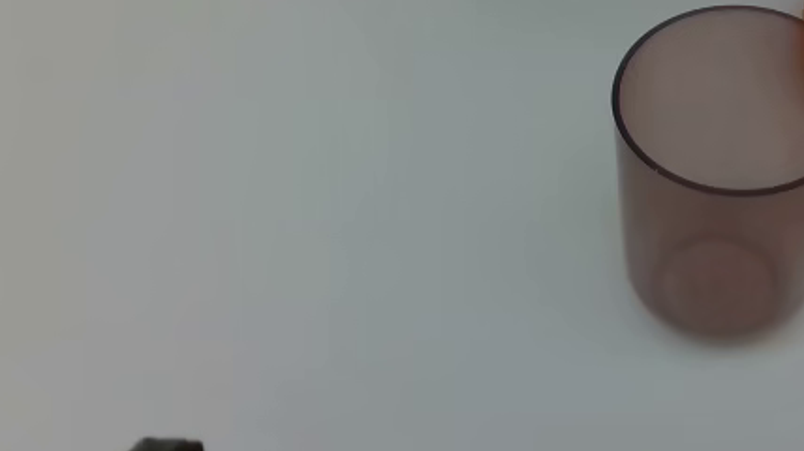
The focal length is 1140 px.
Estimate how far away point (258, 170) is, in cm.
45.0
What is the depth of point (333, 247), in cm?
42.7
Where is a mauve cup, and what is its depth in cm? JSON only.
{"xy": [741, 106], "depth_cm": 37.7}
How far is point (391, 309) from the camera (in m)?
0.410
